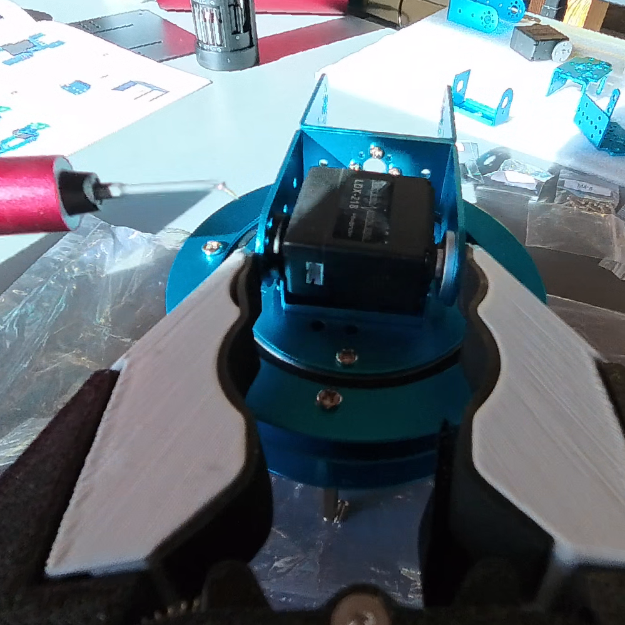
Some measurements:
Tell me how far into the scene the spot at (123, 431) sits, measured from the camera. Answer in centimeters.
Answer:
It's roughly 8.2 centimeters from the lens.
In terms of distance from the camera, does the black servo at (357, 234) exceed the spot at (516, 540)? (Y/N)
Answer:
Y
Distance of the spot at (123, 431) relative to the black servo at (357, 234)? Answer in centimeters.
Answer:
Approximately 7.8 centimeters.
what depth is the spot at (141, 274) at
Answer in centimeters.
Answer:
Its depth is about 27.3 centimeters.
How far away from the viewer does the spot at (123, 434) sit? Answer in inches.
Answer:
The camera is 3.2 inches from the spot at (123, 434).
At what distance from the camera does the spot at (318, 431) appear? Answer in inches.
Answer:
4.9 inches.
